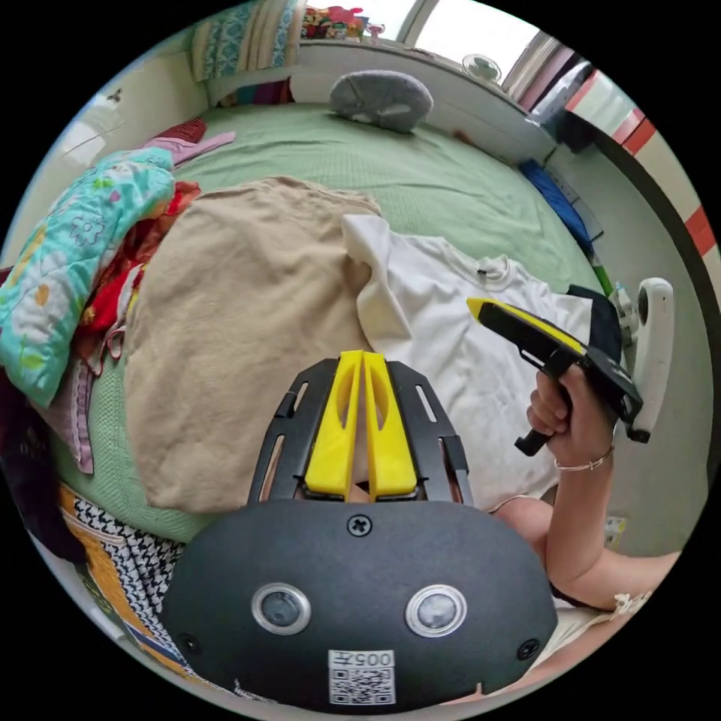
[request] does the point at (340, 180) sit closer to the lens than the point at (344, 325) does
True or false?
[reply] False
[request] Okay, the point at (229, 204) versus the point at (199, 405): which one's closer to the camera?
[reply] point at (199, 405)
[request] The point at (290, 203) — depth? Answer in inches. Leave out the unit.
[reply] 9.3
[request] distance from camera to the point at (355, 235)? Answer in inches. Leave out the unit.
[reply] 8.8
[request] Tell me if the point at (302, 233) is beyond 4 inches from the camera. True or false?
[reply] True
